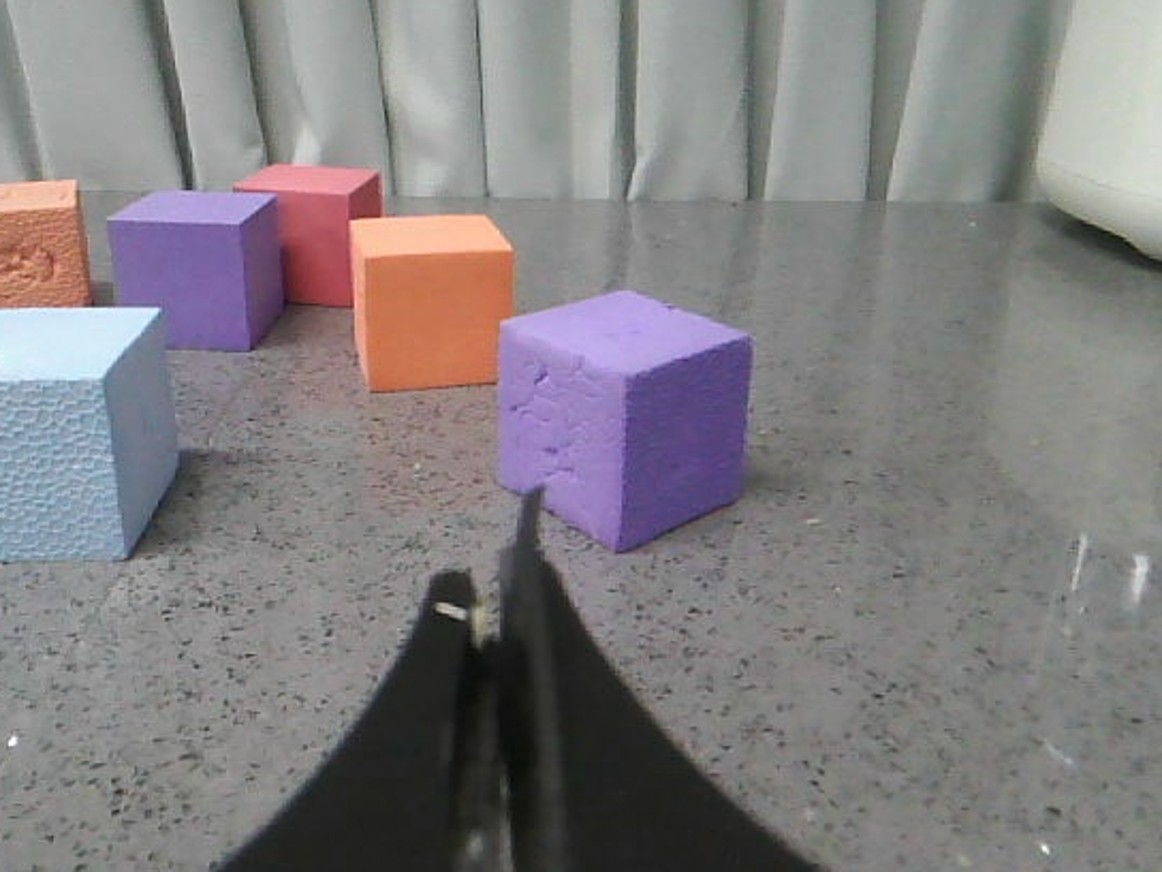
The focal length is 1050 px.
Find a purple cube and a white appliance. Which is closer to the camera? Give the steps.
Purple cube: at (626, 413), depth: about 30.2 cm
White appliance: at (1113, 86), depth: about 59.1 cm
Comparison: 30.2 < 59.1
Closer to the camera: purple cube
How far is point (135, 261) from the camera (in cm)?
46.6
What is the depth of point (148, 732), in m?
0.25
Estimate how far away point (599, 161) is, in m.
0.77
